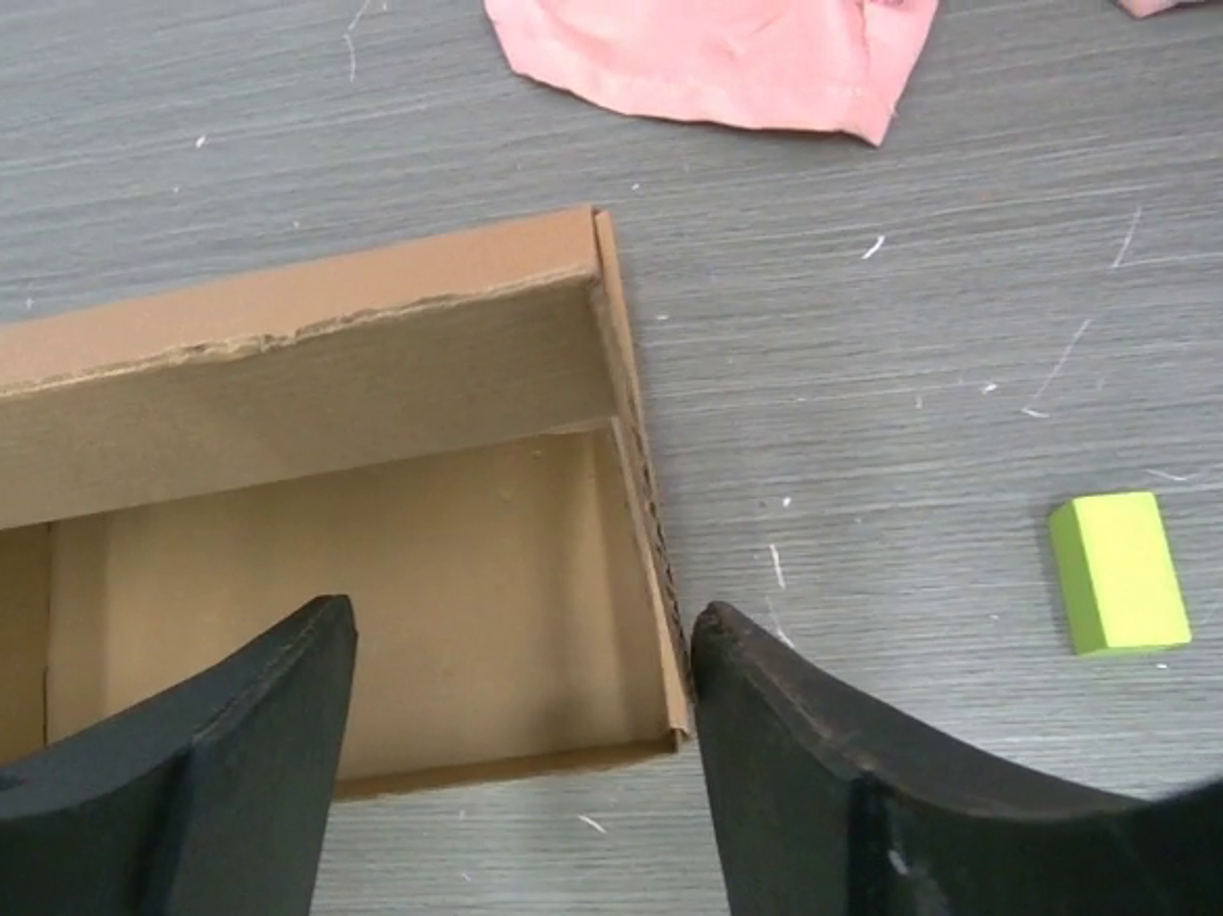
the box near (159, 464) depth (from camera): 153 mm
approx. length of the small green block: 51 mm
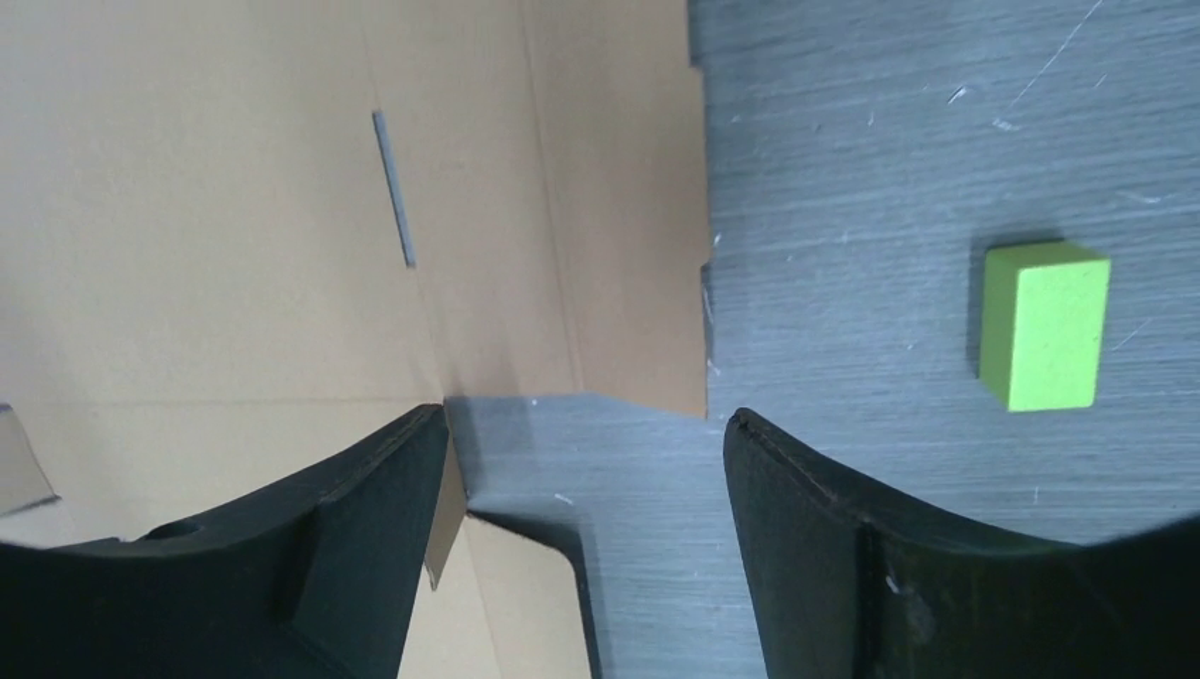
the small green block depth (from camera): 185 mm
